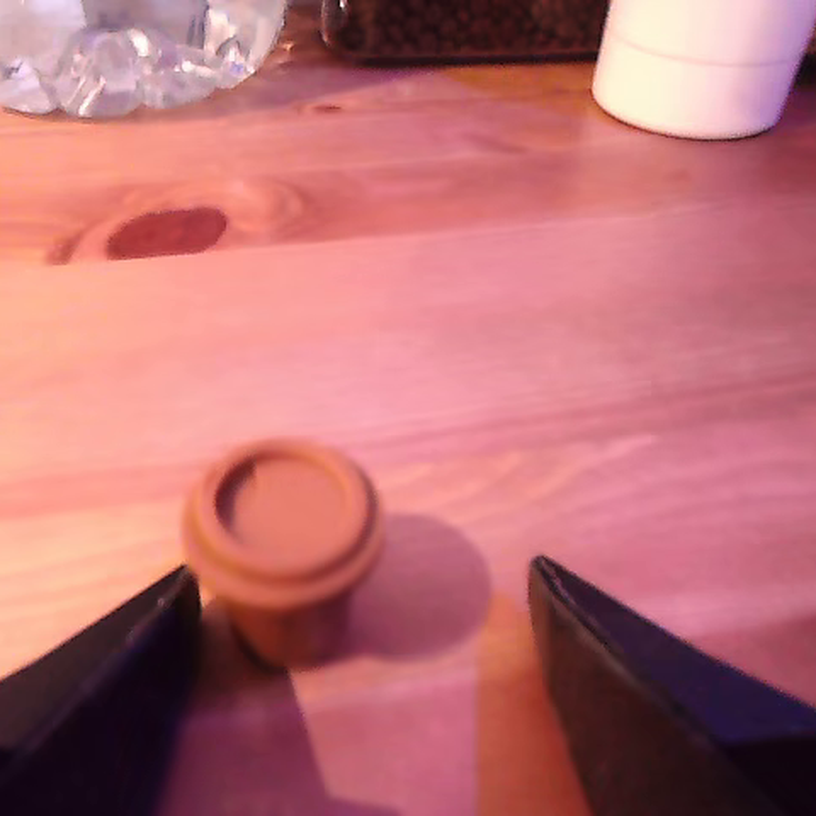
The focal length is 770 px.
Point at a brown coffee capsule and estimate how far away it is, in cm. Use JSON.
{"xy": [284, 517], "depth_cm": 11.0}
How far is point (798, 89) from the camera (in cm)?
31.4
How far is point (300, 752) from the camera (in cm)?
11.7
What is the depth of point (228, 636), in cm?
13.2
